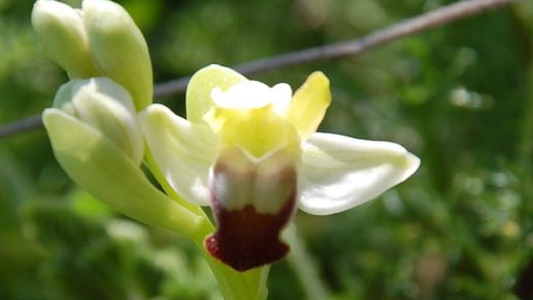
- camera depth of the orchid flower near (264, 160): 17.7 centimeters.
